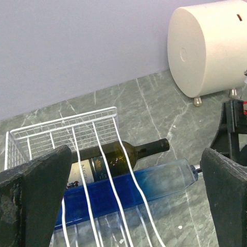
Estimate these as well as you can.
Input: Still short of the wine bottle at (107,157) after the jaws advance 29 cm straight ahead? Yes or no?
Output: no
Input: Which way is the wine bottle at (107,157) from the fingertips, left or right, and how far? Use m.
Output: 0.069 m left
